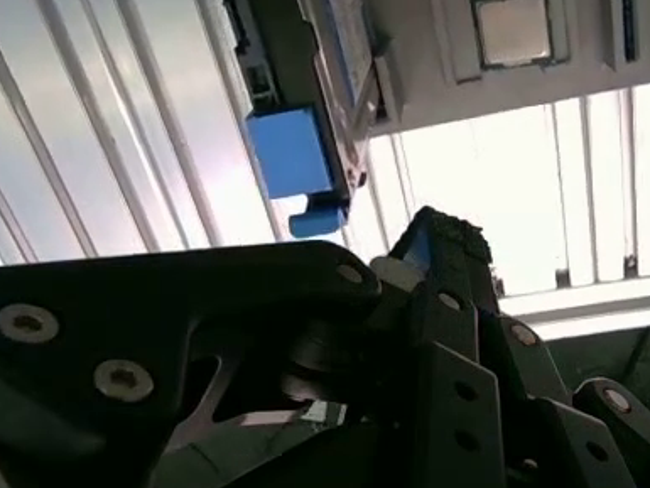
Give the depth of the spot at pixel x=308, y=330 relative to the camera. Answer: Roughly 107 millimetres.
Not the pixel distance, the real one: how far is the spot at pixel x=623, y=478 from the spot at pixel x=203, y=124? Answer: Roughly 328 millimetres.
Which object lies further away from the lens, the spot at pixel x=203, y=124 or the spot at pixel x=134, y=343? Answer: The spot at pixel x=203, y=124.
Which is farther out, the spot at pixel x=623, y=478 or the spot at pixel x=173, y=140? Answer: The spot at pixel x=173, y=140.
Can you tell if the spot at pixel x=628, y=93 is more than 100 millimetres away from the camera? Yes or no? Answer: Yes.
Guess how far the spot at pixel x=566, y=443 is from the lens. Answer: Roughly 88 millimetres.
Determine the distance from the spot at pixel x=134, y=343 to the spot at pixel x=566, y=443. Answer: Roughly 58 millimetres.
